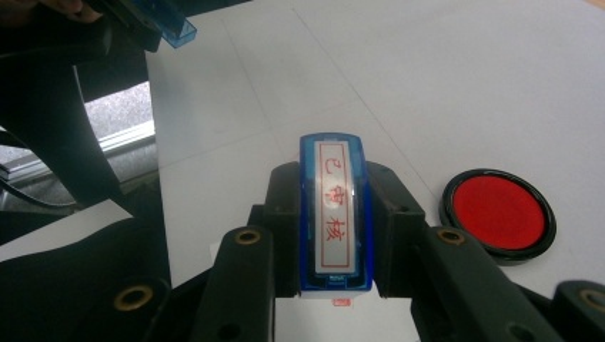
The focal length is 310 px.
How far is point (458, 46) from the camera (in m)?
0.332
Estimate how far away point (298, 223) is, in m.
0.078
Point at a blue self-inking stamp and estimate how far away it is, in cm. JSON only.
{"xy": [334, 187], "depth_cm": 9.1}
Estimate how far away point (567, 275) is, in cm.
19.1
